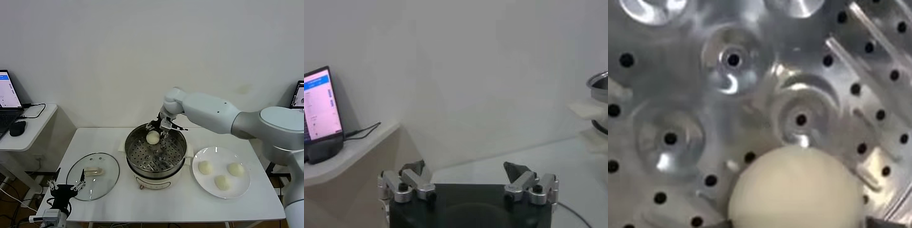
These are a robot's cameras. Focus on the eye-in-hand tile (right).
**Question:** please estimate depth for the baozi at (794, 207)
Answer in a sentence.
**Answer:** Relative to the camera, the baozi at (794, 207) sits at a depth of 226 millimetres.

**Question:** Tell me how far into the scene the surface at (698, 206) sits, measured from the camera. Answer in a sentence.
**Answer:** Measured from the camera, the surface at (698, 206) is 233 millimetres away.

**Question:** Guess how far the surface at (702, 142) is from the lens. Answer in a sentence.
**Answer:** Along the camera's viewing axis, the surface at (702, 142) is 227 millimetres out.

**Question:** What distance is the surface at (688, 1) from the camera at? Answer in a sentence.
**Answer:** Seen from the camera, the surface at (688, 1) lies at a depth of 212 millimetres.

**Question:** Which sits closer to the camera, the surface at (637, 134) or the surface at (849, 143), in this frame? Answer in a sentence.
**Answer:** Depth-wise, of the surface at (637, 134) and the surface at (849, 143), the nearer is the surface at (637, 134).

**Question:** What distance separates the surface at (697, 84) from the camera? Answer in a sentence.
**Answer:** The photo places the surface at (697, 84) at a depth of 221 millimetres.

